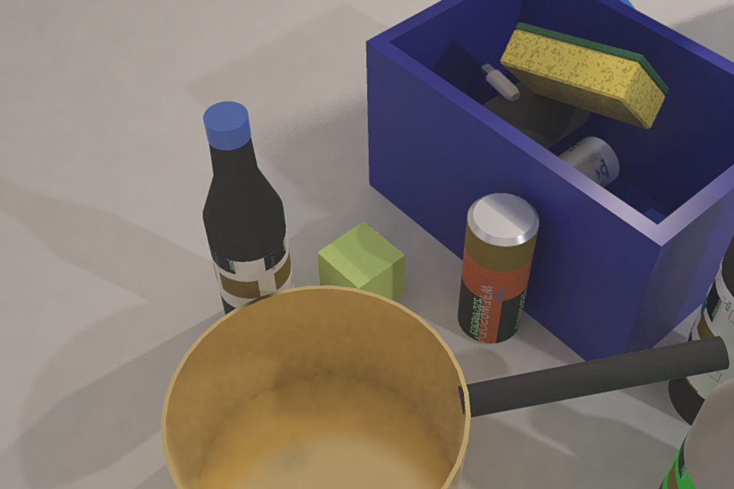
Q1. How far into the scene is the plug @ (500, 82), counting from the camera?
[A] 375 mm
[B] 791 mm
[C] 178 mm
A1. B

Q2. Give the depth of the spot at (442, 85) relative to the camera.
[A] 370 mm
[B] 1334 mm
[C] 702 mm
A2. C

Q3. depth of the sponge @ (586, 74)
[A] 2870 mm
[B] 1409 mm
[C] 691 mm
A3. C

